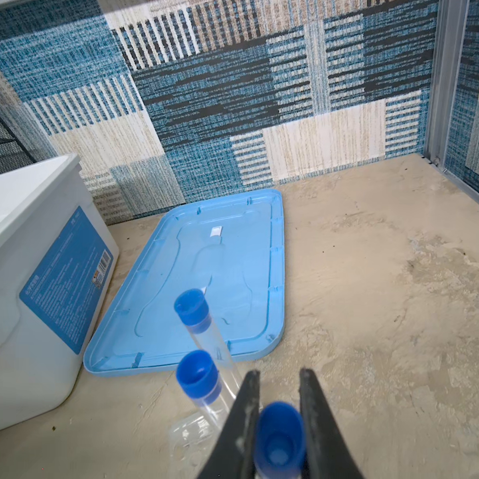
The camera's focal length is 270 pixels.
**Does the blue lid located at <197, 370> fit in 0.03 meters of space side to side?
Options: No | Yes**
Yes

**Actual length of the blue cap located at <192, 308>, please.**
0.022 meters

**What depth would a depth sensor at the camera report for the blue lid located at <197, 370>?
Options: 0.117 meters | 0.557 meters | 0.256 meters**
0.117 meters

